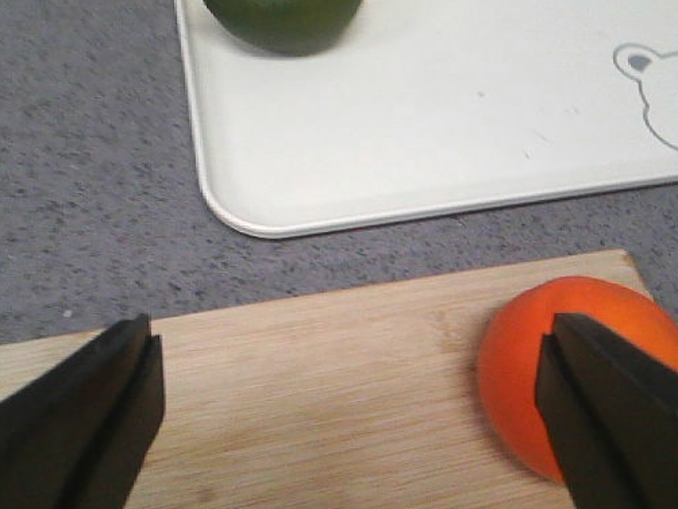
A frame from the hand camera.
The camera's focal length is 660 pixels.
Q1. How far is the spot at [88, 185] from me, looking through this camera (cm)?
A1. I'd say 31.0 centimeters.

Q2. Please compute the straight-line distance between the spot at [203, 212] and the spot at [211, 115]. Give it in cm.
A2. Around 6.1 centimeters.

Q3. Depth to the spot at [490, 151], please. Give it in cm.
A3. Roughly 34.5 centimeters from the viewpoint.

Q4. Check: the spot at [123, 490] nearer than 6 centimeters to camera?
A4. no

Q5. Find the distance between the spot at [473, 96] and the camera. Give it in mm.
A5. It's 367 millimeters away.

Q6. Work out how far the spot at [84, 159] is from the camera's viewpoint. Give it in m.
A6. 0.318 meters from the camera.

